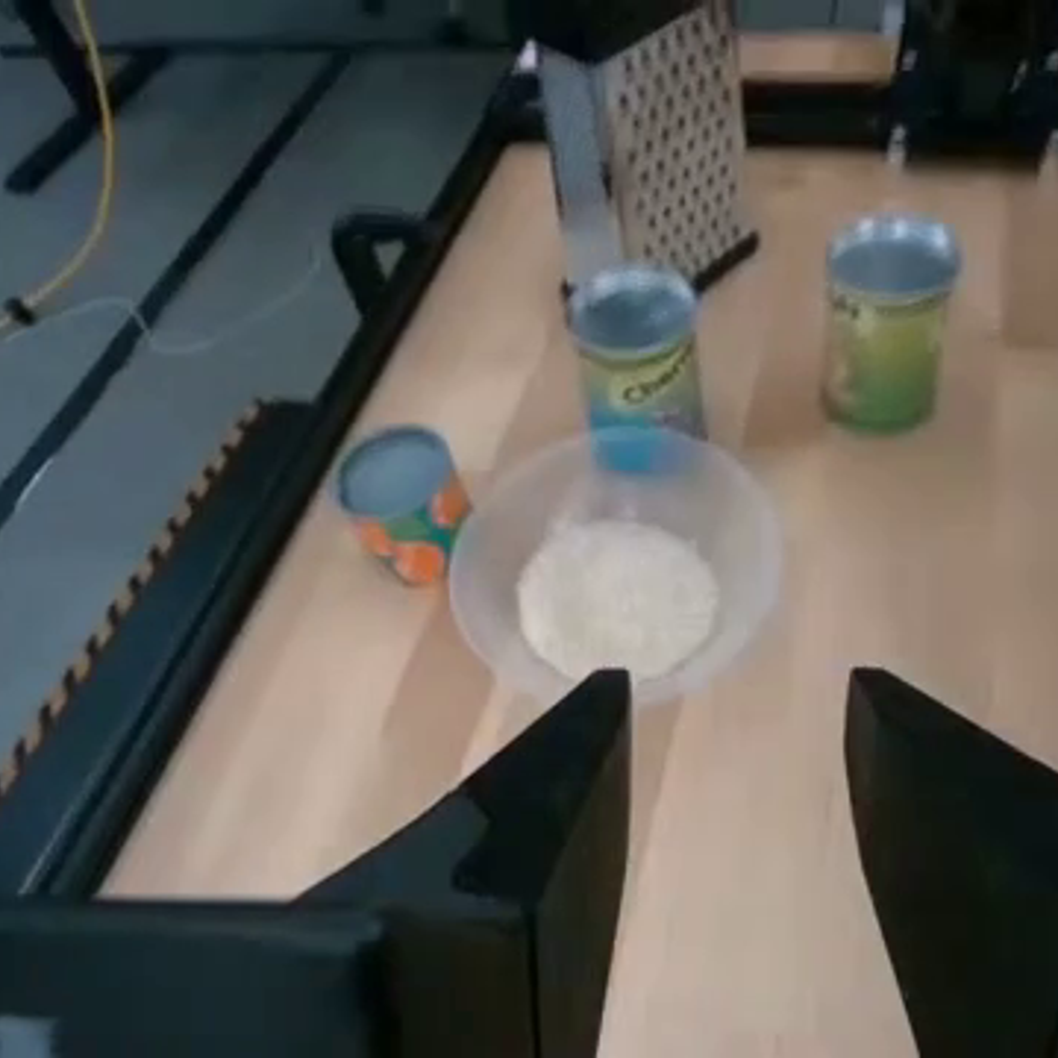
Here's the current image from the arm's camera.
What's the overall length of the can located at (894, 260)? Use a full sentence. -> The actual length of the can located at (894, 260) is close to 113 mm.
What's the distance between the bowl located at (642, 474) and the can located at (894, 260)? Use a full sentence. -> distance from the bowl located at (642, 474) to the can located at (894, 260) is roughly 171 mm
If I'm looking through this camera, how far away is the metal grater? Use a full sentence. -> In camera coordinates, the metal grater has a depth of 521 mm.
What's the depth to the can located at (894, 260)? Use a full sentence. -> The can located at (894, 260) appears at a camera distance of 489 mm.
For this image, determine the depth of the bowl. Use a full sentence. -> The distance from the camera to the bowl is 499 mm.
